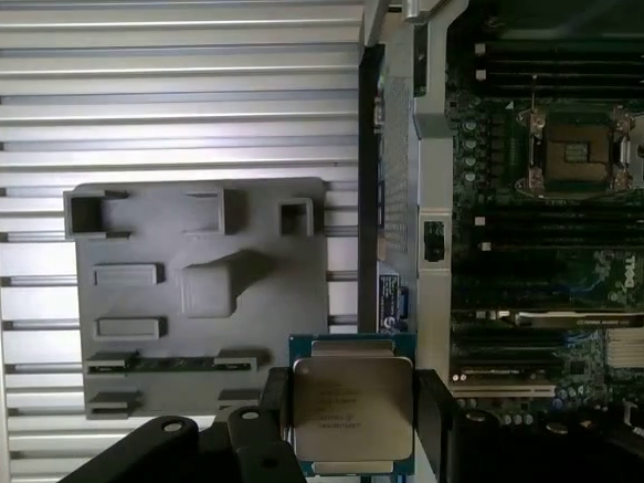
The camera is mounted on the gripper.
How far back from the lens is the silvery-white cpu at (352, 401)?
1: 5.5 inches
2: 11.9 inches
1: 5.5 inches
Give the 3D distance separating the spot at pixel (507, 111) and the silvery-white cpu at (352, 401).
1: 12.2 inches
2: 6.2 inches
1: 12.2 inches
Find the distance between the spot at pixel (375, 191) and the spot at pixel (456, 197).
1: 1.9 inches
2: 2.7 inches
2: 2.7 inches
